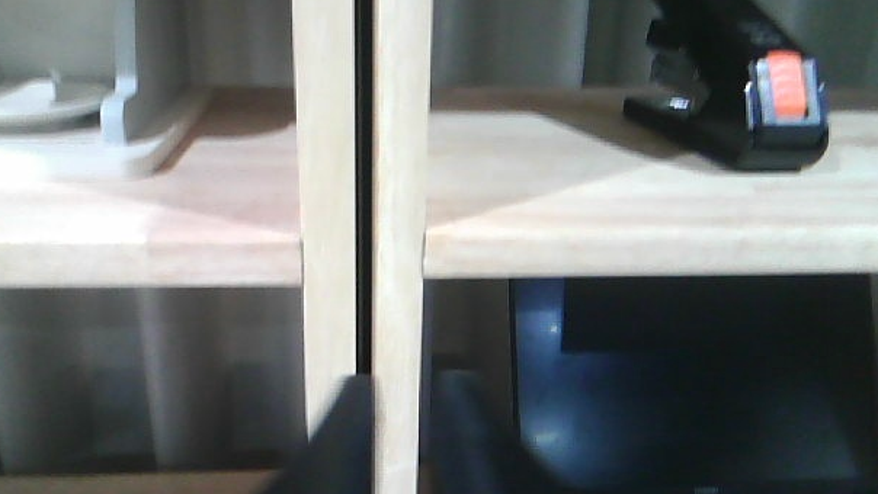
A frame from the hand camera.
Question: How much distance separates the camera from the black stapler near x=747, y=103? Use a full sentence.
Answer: The black stapler near x=747, y=103 lies at roughly 31.9 cm from the camera.

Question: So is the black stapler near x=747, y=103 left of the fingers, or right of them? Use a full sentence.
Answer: With the gripper as reference, the black stapler near x=747, y=103 sits to the right.

